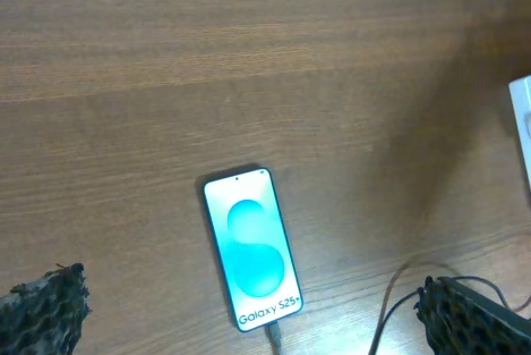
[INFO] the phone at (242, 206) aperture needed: 74 mm
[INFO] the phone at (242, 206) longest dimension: 159 mm
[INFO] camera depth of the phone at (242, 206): 384 mm
